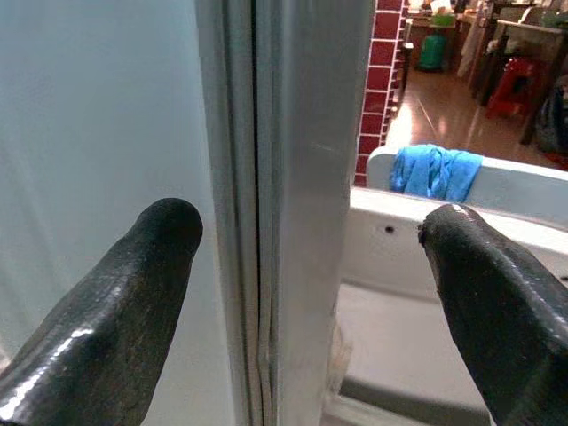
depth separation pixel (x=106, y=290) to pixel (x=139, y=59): 4.0 cm.
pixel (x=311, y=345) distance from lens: 16.7 cm.
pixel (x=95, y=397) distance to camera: 5.4 cm.
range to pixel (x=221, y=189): 11.6 cm.
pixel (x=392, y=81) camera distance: 74.3 cm.
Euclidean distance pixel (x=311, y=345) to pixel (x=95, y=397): 12.5 cm.
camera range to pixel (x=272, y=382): 17.2 cm.
